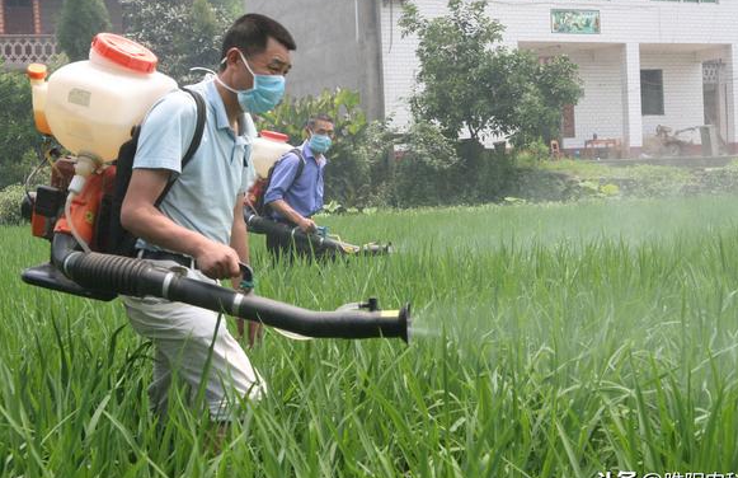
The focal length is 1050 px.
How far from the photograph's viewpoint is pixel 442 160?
17.4 metres

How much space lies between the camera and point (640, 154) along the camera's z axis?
2185 cm

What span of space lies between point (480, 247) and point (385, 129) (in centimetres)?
1184

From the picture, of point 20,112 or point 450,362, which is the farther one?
point 20,112

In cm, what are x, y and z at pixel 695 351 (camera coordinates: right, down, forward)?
(82, 28, 264)

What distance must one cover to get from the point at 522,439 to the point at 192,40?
2074 cm

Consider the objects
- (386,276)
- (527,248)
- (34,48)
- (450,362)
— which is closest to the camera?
(450,362)

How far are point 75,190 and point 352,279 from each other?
76.7 inches

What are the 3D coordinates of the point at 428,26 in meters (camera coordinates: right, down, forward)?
(1.02, -3.64, 17.94)

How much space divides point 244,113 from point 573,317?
1.16 metres

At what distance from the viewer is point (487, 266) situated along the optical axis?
4678mm

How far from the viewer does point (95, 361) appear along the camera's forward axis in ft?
8.57

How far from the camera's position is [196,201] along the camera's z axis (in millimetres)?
2611

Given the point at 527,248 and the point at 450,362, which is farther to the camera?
the point at 527,248

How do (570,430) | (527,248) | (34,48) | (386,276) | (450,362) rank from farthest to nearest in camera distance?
(34,48) → (527,248) → (386,276) → (450,362) → (570,430)

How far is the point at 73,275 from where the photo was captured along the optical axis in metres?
2.33

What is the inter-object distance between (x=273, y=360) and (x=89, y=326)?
89 cm

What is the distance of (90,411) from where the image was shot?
248cm

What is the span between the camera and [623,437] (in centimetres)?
189

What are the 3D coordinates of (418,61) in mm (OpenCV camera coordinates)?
(897, -3211, 18986)

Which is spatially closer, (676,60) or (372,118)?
(372,118)

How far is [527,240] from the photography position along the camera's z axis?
758 cm

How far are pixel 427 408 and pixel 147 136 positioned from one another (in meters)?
0.89
